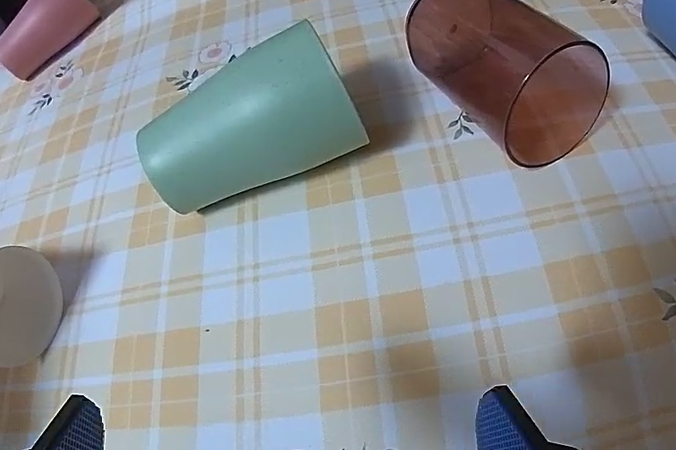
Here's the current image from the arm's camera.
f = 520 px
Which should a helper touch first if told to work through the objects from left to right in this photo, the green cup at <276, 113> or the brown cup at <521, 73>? the green cup
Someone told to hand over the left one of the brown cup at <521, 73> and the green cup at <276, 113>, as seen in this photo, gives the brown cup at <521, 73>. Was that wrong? yes
